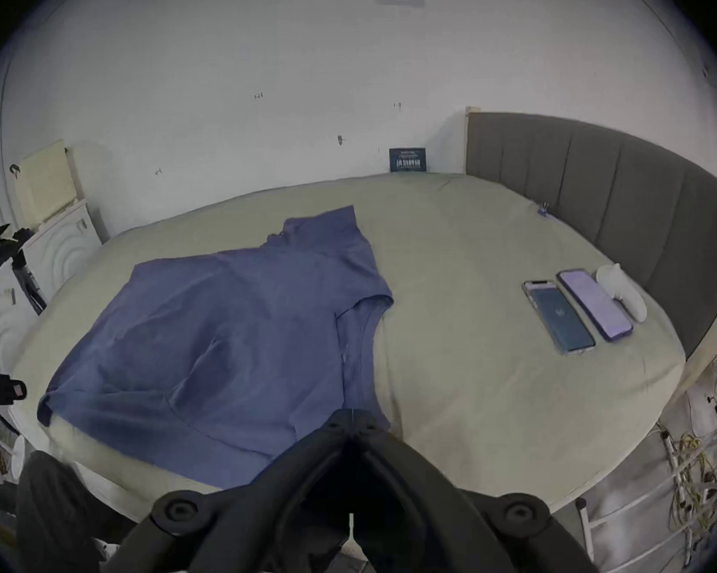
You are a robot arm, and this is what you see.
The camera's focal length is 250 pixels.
The straight-line distance between the surface at (316, 164) and the surface at (466, 223) is 81 cm.
The surface at (327, 172) is at a depth of 107 cm.
The surface at (272, 149) appears at a camera distance of 98 cm.
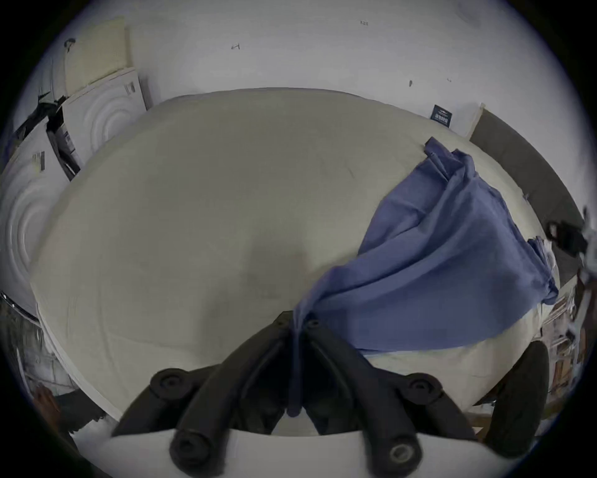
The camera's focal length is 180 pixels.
The straight-line distance between the surface at (161, 145) and the surface at (288, 168) is 30 cm.
The surface at (288, 168) is at a depth of 22 cm.
The surface at (294, 126) appears at a camera distance of 30 cm.
